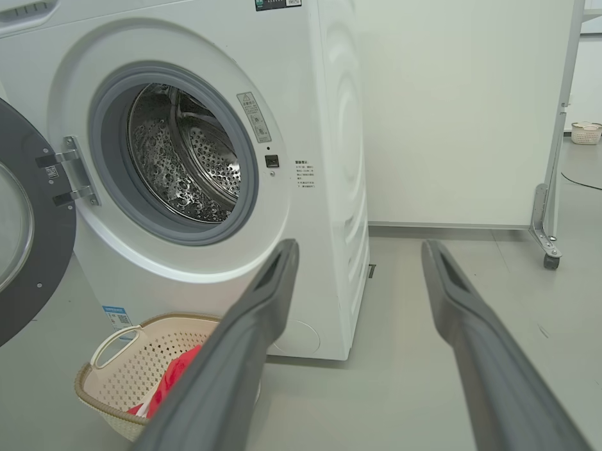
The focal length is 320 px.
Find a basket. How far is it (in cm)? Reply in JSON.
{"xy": [131, 361], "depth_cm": 60.5}
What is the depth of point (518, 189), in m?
1.03
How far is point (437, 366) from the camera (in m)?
0.67
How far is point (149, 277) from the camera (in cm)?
63.5
